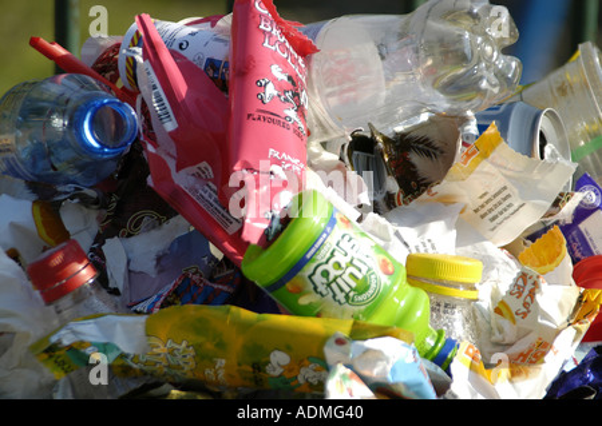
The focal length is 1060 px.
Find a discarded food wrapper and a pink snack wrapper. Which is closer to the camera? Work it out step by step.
Discarded food wrapper: at (209, 345), depth ~ 57.0 cm
Pink snack wrapper: at (187, 139), depth ~ 67.3 cm
Compare the depths: 57.0 < 67.3
Answer: discarded food wrapper
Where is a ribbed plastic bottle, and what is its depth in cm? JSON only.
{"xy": [343, 277], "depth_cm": 57.2}
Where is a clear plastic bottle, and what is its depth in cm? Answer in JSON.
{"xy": [70, 283], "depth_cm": 60.6}
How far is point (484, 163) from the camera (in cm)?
72.6
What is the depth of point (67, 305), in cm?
61.4
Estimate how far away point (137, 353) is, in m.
0.581
